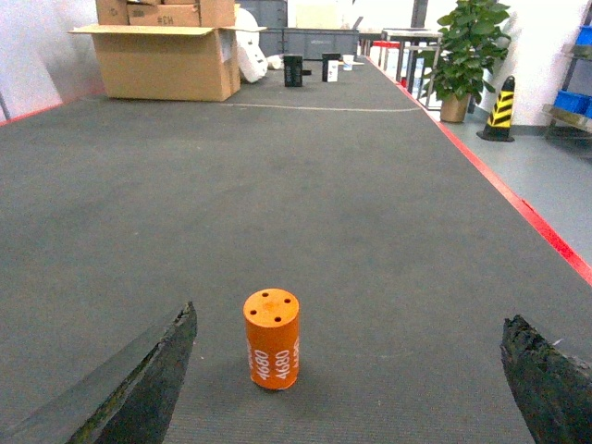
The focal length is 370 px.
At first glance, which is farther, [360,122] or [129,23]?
[129,23]

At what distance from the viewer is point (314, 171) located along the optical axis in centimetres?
79.7

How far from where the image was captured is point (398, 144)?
980mm

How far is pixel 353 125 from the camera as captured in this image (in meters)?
1.139

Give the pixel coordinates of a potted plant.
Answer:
(466, 47)

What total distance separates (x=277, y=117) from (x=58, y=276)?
90.1 centimetres

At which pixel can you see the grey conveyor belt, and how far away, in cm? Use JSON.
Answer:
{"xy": [305, 185], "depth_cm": 73.4}

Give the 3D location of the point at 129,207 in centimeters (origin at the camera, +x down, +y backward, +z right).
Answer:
(-3.8, -63.2, -29.9)

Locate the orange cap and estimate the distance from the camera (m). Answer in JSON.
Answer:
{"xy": [272, 338], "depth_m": 0.288}

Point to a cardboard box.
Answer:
(162, 61)

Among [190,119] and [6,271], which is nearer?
[6,271]

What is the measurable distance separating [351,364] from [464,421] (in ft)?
0.341

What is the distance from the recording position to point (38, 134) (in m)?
1.003

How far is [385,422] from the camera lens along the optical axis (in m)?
0.301

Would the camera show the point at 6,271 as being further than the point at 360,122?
No

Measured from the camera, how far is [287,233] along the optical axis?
0.564 meters

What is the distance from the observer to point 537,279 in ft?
1.553

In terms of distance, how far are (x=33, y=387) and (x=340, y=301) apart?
1.011 ft

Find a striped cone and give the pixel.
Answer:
[501,107]

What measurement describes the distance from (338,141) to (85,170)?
0.607 m

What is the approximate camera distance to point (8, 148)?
0.900 m

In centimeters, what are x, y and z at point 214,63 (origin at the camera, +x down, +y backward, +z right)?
(-60.7, -133.0, -32.3)
